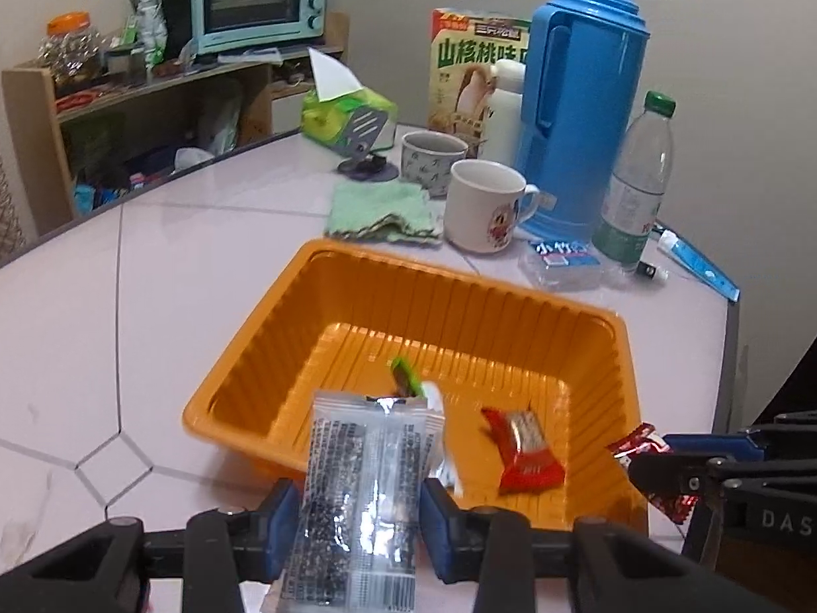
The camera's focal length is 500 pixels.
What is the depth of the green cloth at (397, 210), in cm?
57.5
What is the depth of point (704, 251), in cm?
94.4
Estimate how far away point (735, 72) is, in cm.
66.9
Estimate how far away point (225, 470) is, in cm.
32.4
